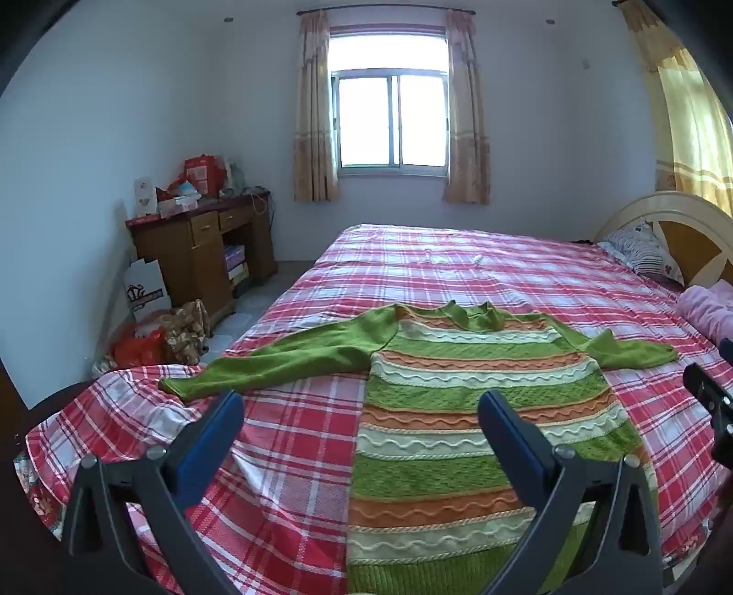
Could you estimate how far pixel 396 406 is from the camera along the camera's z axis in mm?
350

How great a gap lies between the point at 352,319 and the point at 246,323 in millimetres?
1374

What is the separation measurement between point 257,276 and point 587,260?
2.322m

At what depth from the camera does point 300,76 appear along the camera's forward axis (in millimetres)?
1681

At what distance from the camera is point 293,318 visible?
572 mm

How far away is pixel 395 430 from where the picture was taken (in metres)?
0.314

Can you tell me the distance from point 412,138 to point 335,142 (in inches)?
25.79

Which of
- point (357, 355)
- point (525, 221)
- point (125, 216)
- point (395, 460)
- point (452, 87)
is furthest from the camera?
point (525, 221)

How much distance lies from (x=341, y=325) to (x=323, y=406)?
0.193 metres

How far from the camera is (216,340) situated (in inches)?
60.08

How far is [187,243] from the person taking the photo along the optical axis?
1.351m

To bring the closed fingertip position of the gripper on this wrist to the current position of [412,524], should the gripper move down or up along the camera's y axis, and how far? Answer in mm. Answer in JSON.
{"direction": "down", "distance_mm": 174}

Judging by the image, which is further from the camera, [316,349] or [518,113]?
[518,113]

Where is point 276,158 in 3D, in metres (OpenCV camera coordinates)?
(-0.709, -1.341, 2.116)

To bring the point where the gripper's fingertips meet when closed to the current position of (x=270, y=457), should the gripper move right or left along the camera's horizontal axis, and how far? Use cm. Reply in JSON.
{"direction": "left", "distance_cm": 10.1}

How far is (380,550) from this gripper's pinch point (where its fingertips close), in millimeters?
201

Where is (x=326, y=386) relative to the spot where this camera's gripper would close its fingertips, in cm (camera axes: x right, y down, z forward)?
(-4.3, 7.0, 25.4)

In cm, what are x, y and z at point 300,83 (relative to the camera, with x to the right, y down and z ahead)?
(-47.5, -188.6, 171.5)

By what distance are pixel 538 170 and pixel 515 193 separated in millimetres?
335

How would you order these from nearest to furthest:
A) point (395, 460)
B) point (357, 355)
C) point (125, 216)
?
point (395, 460) → point (357, 355) → point (125, 216)

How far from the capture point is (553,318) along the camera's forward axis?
0.520 metres

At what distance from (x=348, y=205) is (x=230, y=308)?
4.170ft

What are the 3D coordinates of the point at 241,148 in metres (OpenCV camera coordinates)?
(-1.061, -1.496, 2.082)

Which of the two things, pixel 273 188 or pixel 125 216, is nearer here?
pixel 125 216

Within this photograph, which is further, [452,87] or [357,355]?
[452,87]

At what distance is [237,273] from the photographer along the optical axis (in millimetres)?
1985

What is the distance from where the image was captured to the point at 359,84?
1.834 meters
